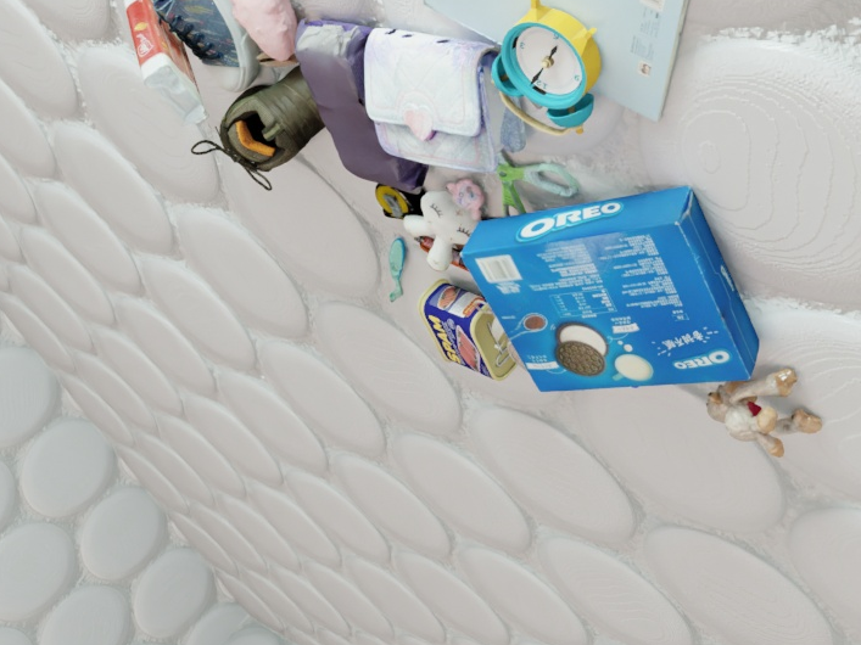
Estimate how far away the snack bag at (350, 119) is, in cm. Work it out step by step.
Opposite edges: (331, 21), (400, 191)
True span: about 19.5 cm
Span in pixels = sqrt((400 - 331)^2 + (191 - 21)^2) = 183 px
Focal length: about 1120 px
Depth = focal length * true span / span in pixels = 1120 * 19.5 / 183 = 119.3 cm
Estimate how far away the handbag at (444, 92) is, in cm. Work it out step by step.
Opposite edges: (369, 118), (518, 119)
True span: about 14.4 cm
Span in pixels = sqrt((518 - 369)^2 + (119 - 118)^2) = 149 px
Depth = focal length * true span / span in pixels = 1120 * 14.4 / 149 = 108.2 cm
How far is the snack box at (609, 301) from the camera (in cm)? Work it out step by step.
Opposite edges: (479, 288), (737, 288)
True span: about 25.0 cm
Span in pixels = 737 - 479 = 258 px
Depth = focal length * true span / span in pixels = 1120 * 25.0 / 258 = 108.5 cm
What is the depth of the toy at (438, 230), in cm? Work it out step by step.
Opposite edges: (448, 182), (447, 270)
True span: about 9.6 cm
Span in pixels = sqrt((448 - 447)^2 + (270 - 182)^2) = 88 px
Depth = focal length * true span / span in pixels = 1120 * 9.6 / 88 = 122.2 cm
